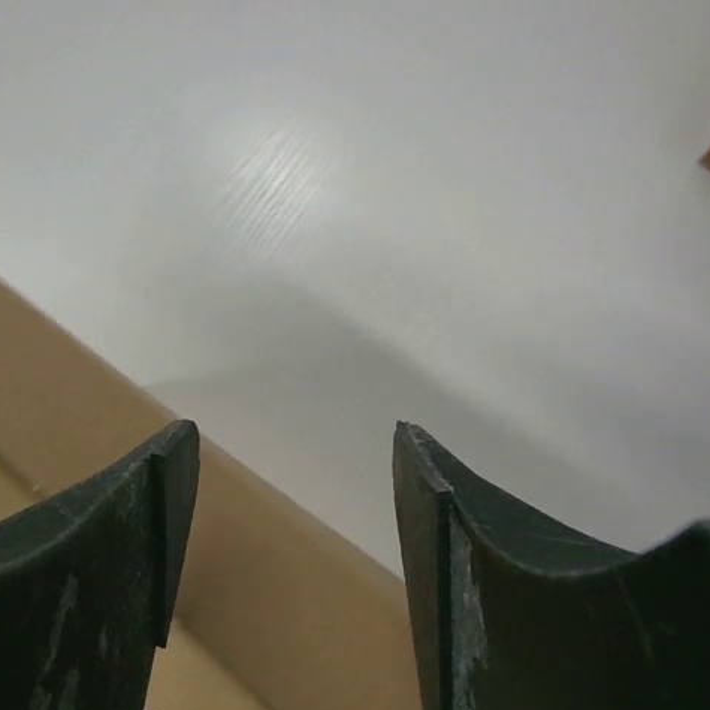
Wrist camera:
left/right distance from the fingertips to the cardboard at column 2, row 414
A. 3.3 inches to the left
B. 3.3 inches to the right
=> A. 3.3 inches to the left
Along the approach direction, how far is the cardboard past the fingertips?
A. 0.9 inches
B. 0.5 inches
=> A. 0.9 inches
